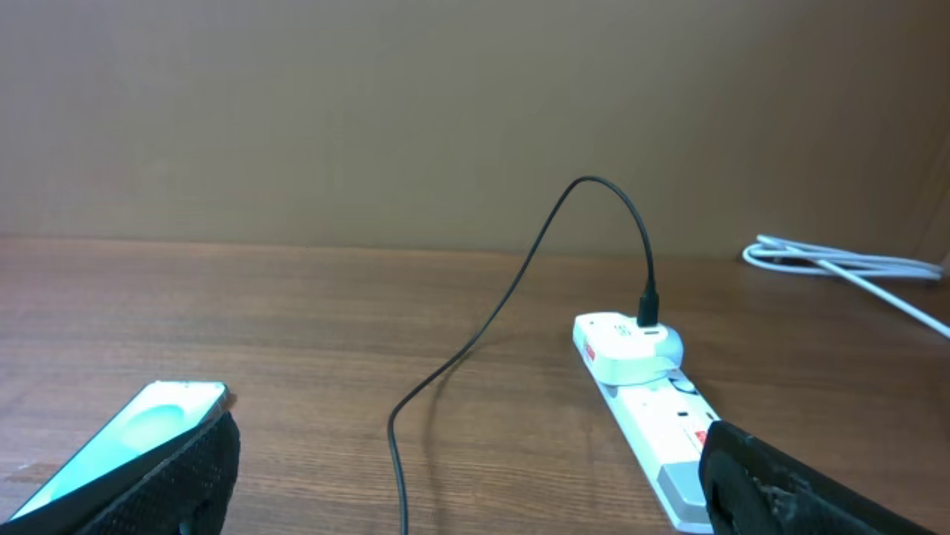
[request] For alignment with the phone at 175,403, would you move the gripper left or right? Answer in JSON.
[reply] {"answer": "left"}
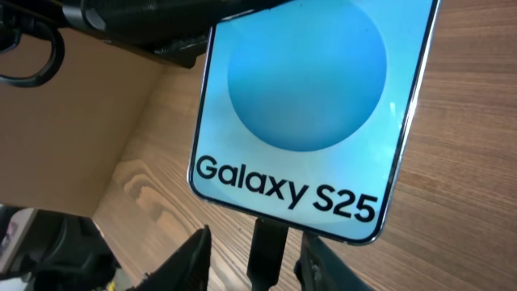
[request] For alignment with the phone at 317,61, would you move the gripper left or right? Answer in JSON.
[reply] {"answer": "right"}
